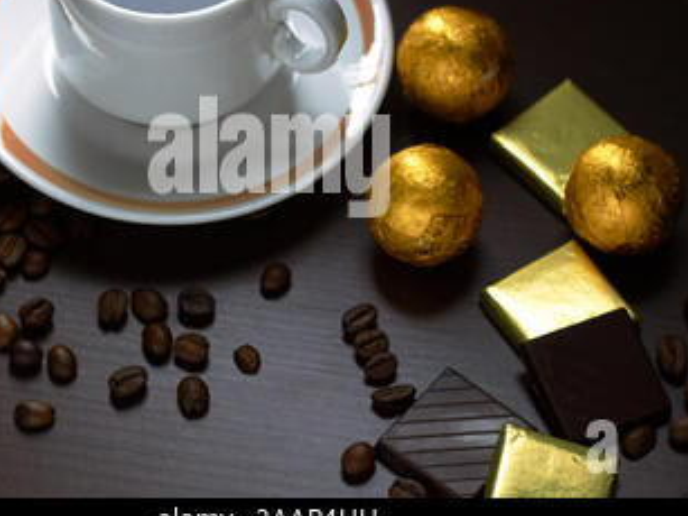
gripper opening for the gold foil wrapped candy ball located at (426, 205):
0.033 m.
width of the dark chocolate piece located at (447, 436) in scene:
0.035 m.
